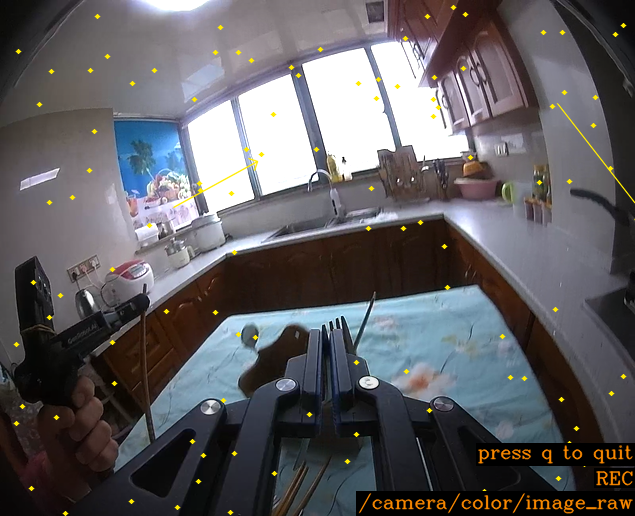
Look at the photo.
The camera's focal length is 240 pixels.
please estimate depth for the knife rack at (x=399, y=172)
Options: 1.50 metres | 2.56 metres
1.50 metres

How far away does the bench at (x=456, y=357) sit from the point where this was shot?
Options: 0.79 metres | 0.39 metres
0.39 metres

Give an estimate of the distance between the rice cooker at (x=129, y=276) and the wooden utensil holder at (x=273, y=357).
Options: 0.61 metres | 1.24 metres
1.24 metres

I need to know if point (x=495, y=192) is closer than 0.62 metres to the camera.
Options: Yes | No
No

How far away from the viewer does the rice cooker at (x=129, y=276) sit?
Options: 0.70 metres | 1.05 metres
1.05 metres

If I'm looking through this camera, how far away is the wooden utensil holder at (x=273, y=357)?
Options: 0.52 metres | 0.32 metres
0.32 metres

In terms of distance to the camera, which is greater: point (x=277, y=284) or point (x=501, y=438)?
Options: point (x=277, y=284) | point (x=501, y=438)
point (x=277, y=284)

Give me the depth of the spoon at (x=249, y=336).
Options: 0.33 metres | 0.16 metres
0.33 metres

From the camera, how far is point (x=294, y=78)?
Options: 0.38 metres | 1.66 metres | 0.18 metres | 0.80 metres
1.66 metres

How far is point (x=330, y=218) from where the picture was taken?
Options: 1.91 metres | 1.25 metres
1.91 metres

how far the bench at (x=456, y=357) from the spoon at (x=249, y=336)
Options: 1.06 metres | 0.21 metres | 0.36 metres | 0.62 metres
0.36 metres

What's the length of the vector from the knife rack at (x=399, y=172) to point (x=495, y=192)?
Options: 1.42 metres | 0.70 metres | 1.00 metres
0.70 metres

